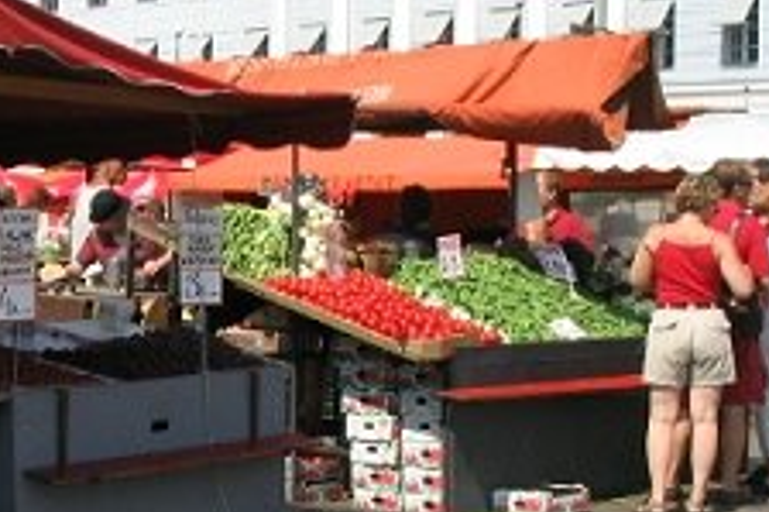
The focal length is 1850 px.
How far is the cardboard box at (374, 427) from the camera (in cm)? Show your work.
Opposite edges: (345, 428), (397, 425)
True size ≈ 29.9 cm
Size in the image = √((397 − 345)² + (428 − 425)²) = 52 px
Depth = focal length × true size ÷ size in the image = 1850 × 29.9 ÷ 52 = 1063.8 cm
